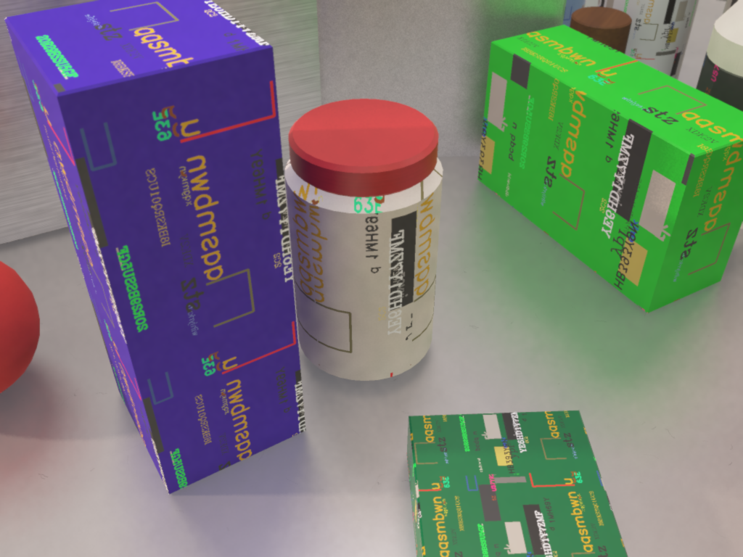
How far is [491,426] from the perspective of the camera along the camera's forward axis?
33.2cm

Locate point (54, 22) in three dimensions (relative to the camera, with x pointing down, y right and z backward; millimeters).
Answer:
(-88, -109, -262)

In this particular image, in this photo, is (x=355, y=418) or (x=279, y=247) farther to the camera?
(x=355, y=418)

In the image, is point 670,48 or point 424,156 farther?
point 670,48

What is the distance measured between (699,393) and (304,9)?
1.076 ft

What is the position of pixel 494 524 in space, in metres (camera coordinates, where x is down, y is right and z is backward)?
(0.095, 0.047, -0.294)

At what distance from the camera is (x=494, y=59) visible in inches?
19.05

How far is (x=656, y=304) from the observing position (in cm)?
43.1

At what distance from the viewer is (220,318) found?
298mm

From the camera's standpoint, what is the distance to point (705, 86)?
0.468m

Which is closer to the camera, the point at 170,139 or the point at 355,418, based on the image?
the point at 170,139

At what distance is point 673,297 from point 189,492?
0.286 metres

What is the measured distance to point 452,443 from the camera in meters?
0.325

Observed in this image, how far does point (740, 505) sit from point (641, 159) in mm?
176

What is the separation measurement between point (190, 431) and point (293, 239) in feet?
0.321

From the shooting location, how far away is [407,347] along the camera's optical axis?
0.380m

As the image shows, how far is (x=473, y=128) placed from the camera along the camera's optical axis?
0.557 metres
